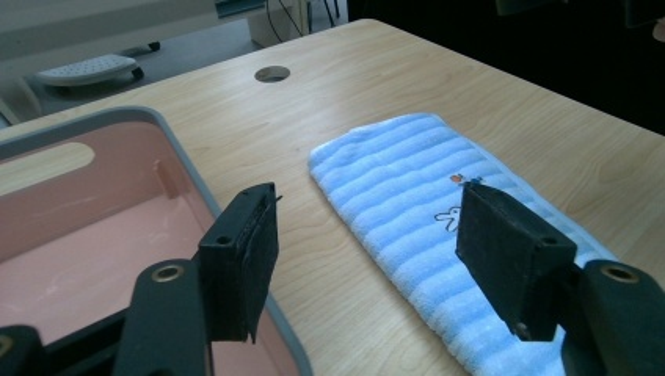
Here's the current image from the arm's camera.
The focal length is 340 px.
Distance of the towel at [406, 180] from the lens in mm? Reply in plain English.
Somewhere near 292 millimetres.
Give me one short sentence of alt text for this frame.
A gripper's dark jaws over a wooden desk with a folded blue towel and a pink bin.
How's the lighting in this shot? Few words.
Dim and a bit uneven, but usable
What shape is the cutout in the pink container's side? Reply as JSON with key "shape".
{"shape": "elongated with rounded ends"}
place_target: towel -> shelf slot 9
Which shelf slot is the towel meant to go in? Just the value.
Slot 9
